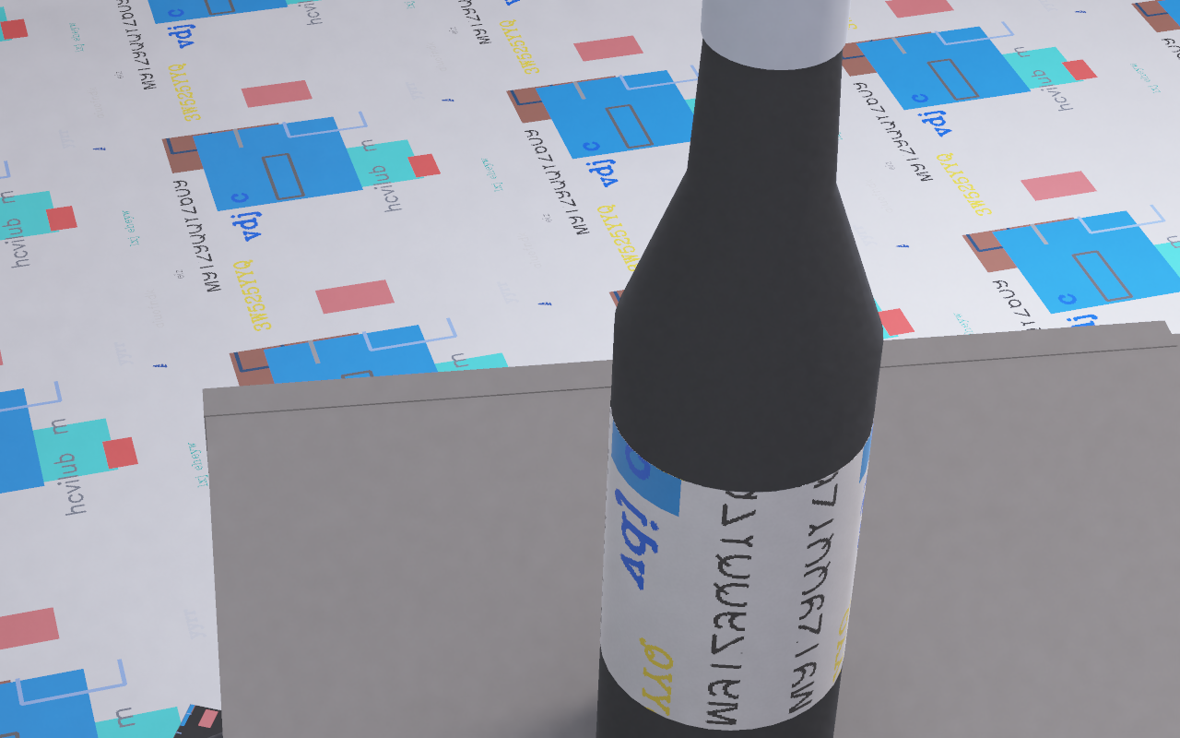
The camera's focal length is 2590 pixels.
Straight-line distance, the point at column 424, row 577 to the point at column 1151, row 433? Report lengths in centimetres. A rough figure will do. Return JSON. -> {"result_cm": 22}
Straight-line distance, the point at column 430, row 247 to the point at column 168, row 391? Report lengths in centimetres. A rough figure will do. Return JSON. -> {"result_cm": 23}
Straight-line distance, the point at column 578, row 523 to the point at column 1070, row 484? Report lengths in centimetres. A rough figure will do. Return JSON. -> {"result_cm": 14}
